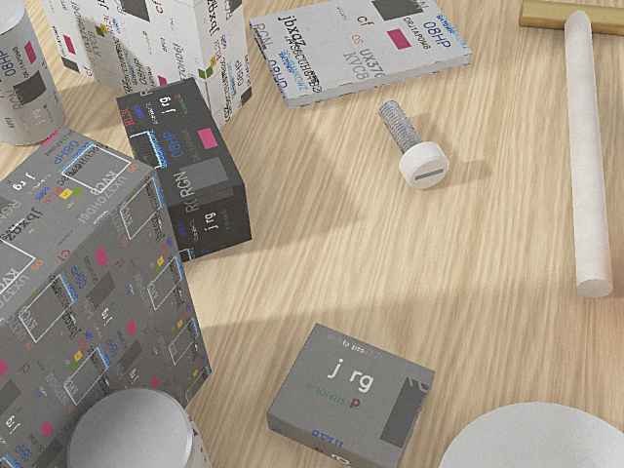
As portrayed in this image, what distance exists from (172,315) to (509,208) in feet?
1.019

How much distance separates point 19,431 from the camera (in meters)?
0.337

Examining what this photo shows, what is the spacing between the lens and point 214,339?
0.535 metres

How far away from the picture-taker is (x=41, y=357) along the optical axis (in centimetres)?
32.9

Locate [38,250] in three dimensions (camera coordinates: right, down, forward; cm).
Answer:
(-12.0, 0.7, 32.0)

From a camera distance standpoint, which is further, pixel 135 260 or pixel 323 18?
pixel 323 18

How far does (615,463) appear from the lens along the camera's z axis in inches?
18.23

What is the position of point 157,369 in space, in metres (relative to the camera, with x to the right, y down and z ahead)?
(-0.093, 0.081, 0.439)

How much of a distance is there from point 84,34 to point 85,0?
4.4cm

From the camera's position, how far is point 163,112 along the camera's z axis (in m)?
0.581

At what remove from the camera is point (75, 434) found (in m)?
0.360

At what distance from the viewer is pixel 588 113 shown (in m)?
0.635

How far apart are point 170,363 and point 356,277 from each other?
0.569ft

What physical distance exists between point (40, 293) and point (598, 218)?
423 millimetres

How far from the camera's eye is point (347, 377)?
48.6cm

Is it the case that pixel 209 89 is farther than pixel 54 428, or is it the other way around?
pixel 209 89

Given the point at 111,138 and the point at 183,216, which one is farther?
the point at 111,138

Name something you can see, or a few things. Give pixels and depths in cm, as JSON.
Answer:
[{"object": "box", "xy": [188, 166], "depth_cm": 54.5}]
